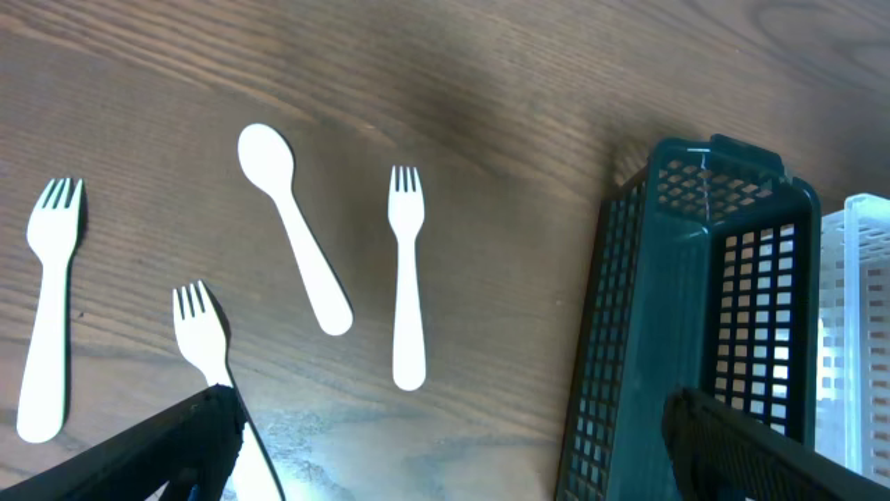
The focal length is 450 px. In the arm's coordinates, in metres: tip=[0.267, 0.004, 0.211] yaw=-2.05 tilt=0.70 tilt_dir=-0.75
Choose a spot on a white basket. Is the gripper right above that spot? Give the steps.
White basket: at (848, 415)
Where the gripper would land: (377, 368)
Error right in the image ~ 0.333 m
Error up in the image ~ -0.033 m
Image right, in the arm's axes = (cos(yaw), sin(yaw)) = (cos(-2.05), sin(-2.05)) = (-0.461, -0.887)
Image up, in the arm's axes = (-sin(yaw), cos(yaw)) = (0.887, -0.461)
Move = error right * image right + error up * image up = 0.333 * (-0.461, -0.887) + (-0.033) * (0.887, -0.461) = (-0.183, -0.280) m
Target = tip + move = (0.267, 0.004) + (-0.183, -0.280) = (0.084, -0.276) m
Length of the move = sqrt((-0.183)**2 + (-0.280)**2) = 0.334 m
Lined up (within 0.02 m)? 0.334 >= 0.02, so no
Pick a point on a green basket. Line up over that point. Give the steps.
Green basket: at (702, 304)
Where the gripper would land: (377, 368)
Error right in the image ~ 0.256 m
Error up in the image ~ 0.049 m
Image right, in the arm's axes = (cos(yaw), sin(yaw)) = (cos(-2.05), sin(-2.05)) = (-0.461, -0.887)
Image up, in the arm's axes = (-sin(yaw), cos(yaw)) = (0.887, -0.461)
Move = error right * image right + error up * image up = 0.256 * (-0.461, -0.887) + 0.049 * (0.887, -0.461) = (-0.075, -0.250) m
Target = tip + move = (0.267, 0.004) + (-0.075, -0.250) = (0.192, -0.246) m
Length of the move = sqrt((-0.075)**2 + (-0.250)**2) = 0.261 m
Lined up before the move (within 0.02 m)? 0.261 >= 0.02, so no
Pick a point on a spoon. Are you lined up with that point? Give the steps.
Spoon: at (264, 150)
Where the gripper would land: (377, 368)
Error right in the image ~ -0.085 m
Error up in the image ~ 0.149 m
Image right, in the arm's axes = (cos(yaw), sin(yaw)) = (cos(-2.05), sin(-2.05)) = (-0.461, -0.887)
Image up, in the arm's axes = (-sin(yaw), cos(yaw)) = (0.887, -0.461)
Move = error right * image right + error up * image up = -0.085 * (-0.461, -0.887) + 0.149 * (0.887, -0.461) = (0.171, 0.007) m
Target = tip + move = (0.267, 0.004) + (0.171, 0.007) = (0.438, 0.011) m
Length of the move = sqrt(0.171**2 + 0.007**2) = 0.171 m
Lined up (within 0.02 m)? 0.171 >= 0.02, so no
